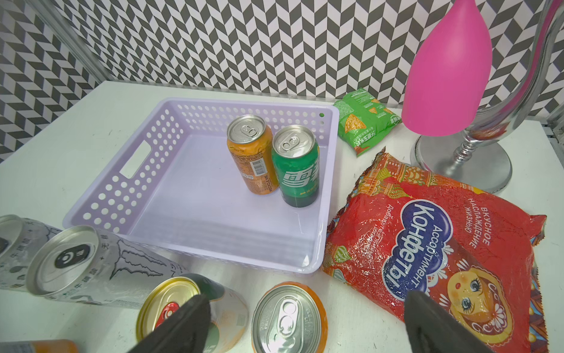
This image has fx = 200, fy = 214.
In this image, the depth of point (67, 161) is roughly 46 centimetres.
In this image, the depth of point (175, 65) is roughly 56 centimetres.
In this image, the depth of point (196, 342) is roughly 8 centimetres.
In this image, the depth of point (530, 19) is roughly 29 centimetres.
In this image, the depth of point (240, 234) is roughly 32 centimetres.
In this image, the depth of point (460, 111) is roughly 21 centimetres.
